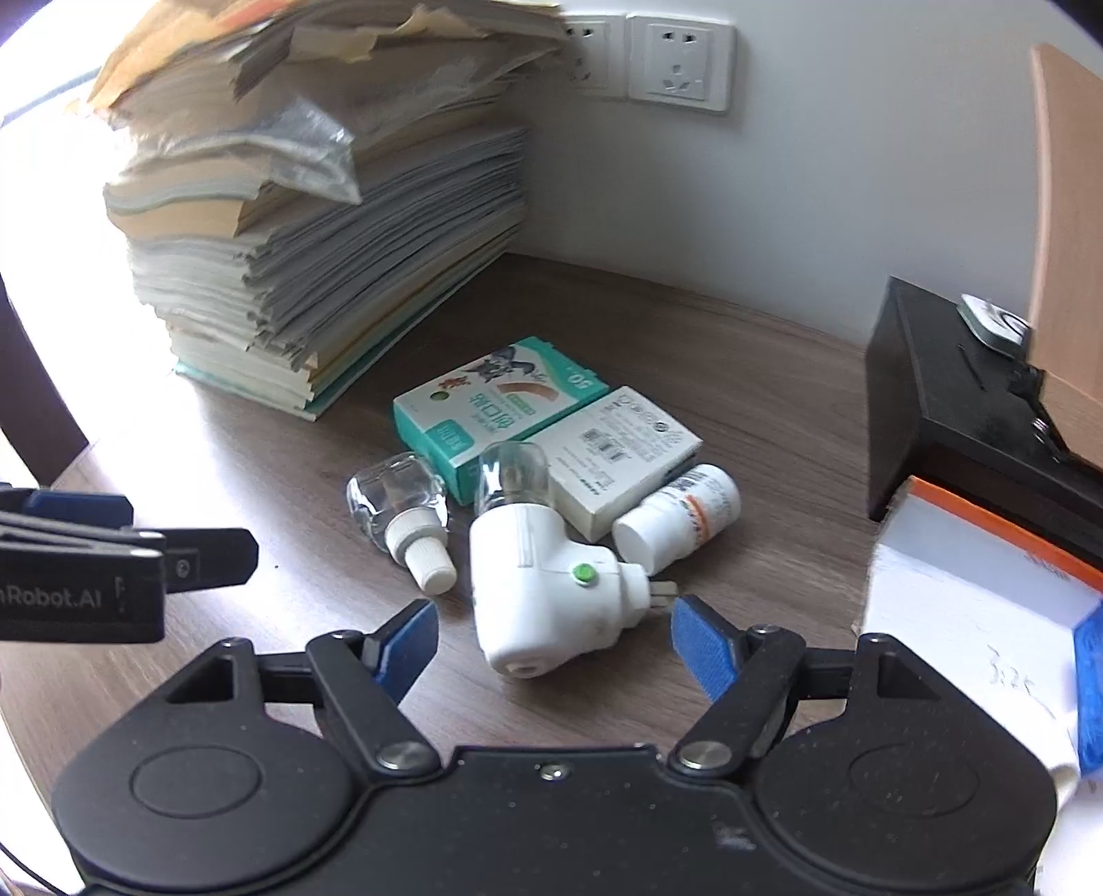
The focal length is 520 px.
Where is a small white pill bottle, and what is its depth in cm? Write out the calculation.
Location: (680, 517)
Edges: (658, 490), (697, 549)
Size in pixels = √((697 - 658)² + (549 - 490)²) = 71 px
Physical size ≈ 3.3 cm
Depth = focal length · physical size / size in pixels = 520 · 3.3 / 71 = 24.2 cm
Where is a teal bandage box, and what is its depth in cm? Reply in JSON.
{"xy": [497, 407], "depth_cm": 27.1}
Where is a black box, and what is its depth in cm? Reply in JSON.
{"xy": [966, 413], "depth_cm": 20.6}
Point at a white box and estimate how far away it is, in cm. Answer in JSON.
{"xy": [620, 454], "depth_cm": 25.5}
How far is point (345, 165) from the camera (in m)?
0.162
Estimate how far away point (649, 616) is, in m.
0.224
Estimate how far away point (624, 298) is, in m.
0.420
